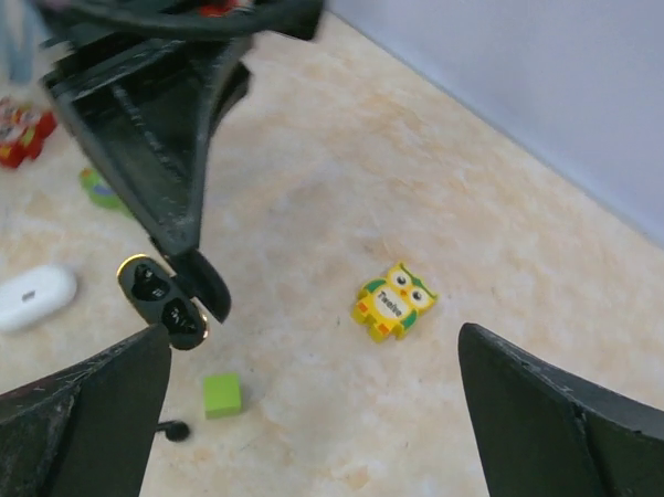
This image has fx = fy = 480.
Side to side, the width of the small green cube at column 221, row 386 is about 2.5 cm.
